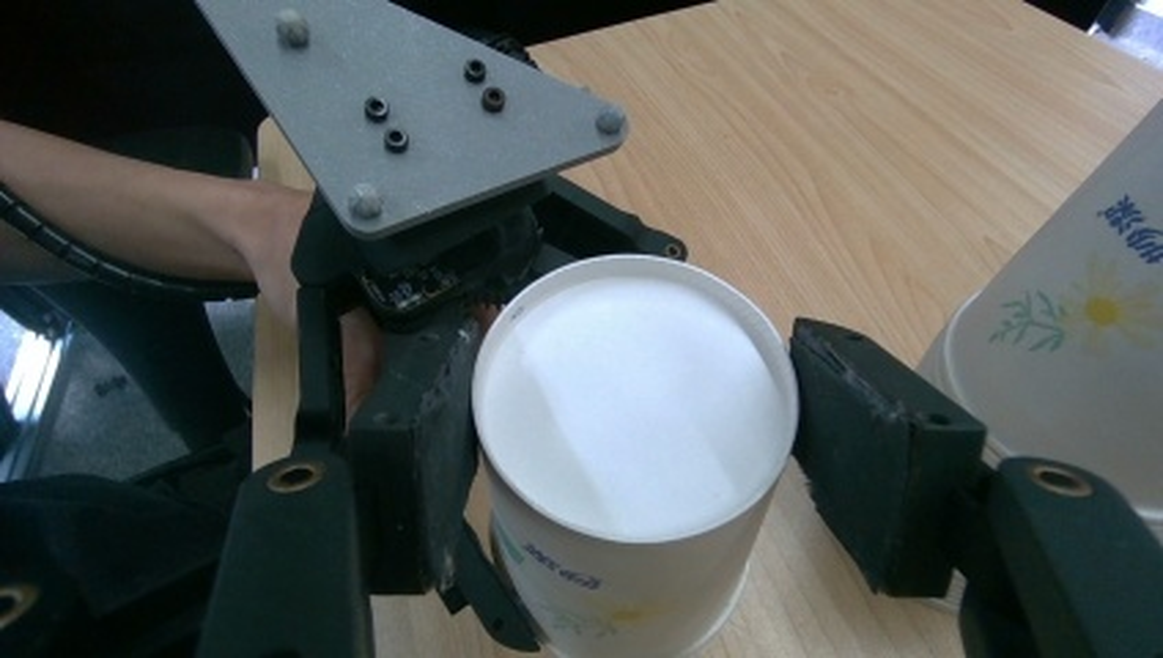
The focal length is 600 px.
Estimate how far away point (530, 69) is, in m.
0.116
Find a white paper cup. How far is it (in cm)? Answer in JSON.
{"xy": [634, 404], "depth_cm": 9.1}
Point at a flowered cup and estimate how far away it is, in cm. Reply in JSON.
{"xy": [1043, 357], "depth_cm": 12.9}
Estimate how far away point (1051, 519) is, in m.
0.059
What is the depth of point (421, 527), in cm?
7.1
